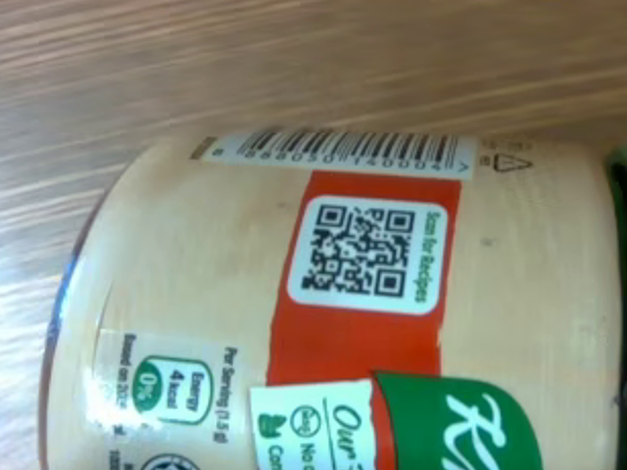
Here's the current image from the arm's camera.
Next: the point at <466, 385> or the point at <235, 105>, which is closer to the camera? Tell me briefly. The point at <466, 385> is nearer.
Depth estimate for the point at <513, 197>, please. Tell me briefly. Roughly 6.9 cm.
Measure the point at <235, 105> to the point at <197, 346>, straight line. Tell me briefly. That's roughly 13.5 cm.
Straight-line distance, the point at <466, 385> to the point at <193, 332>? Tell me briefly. Best guess: 2.7 cm.
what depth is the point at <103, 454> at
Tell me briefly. I'd say 6.9 cm.
